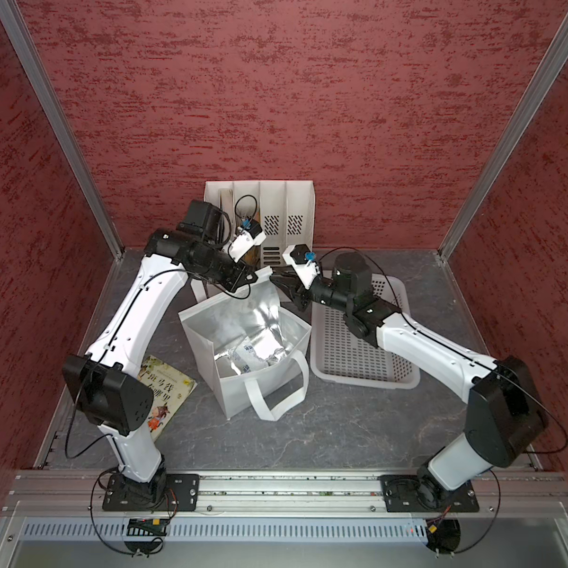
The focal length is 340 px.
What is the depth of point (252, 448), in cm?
81.7
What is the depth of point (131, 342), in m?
0.467
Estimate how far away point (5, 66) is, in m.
0.738
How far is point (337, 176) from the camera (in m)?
1.042
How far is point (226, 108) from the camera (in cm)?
87.7
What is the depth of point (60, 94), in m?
0.859
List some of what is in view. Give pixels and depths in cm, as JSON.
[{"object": "colourful children's picture book", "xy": [171, 388], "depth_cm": 90.3}, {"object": "aluminium base rail", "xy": [252, 520], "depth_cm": 74.8}]
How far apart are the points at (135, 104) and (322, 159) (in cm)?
51.7
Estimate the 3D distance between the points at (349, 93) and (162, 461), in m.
0.932
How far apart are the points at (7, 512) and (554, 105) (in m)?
1.531
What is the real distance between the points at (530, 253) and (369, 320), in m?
0.573
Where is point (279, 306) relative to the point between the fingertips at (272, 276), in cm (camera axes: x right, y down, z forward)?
1.7, 6.7, -1.7
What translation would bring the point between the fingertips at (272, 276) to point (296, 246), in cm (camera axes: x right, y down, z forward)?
4.5, -5.6, -10.8
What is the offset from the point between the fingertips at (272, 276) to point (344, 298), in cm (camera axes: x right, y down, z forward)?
14.1, 4.6, -10.8
